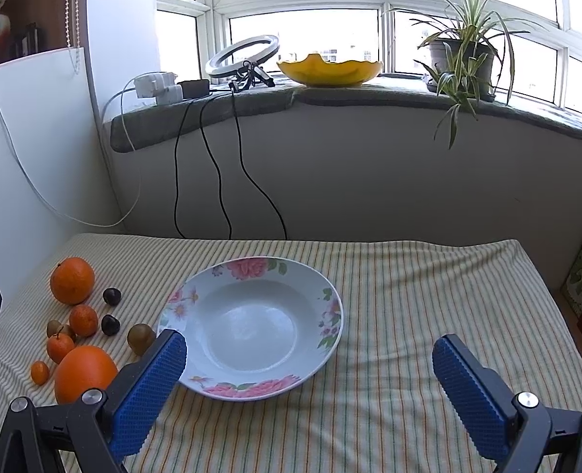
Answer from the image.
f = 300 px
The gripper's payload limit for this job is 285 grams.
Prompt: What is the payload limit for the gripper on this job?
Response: 285 grams.

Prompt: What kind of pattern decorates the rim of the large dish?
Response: The rim is decorated with pink flowers and green leaves.

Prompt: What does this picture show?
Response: It shows a robot gripper's view of a cloth-covered table with a floral dish and several round, fruit-like items, in front of a windowed wall.

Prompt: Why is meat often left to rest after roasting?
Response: Resting lets the juices settle back through the meat so that less runs out when it is carved.

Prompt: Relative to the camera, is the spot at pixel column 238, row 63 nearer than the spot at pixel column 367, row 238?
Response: no

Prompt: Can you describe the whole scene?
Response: A table covered with a striped cloth holds a large white dish with a floral rim, and a group of orange, brown and dark round items sits to its left. Two dark gripper fingers reach in from the lower part of the view. Behind the table, a ledge under bright windows holds a ring-shaped lamp, a yellow bowl and a potted plant, with cables hanging down the wall.

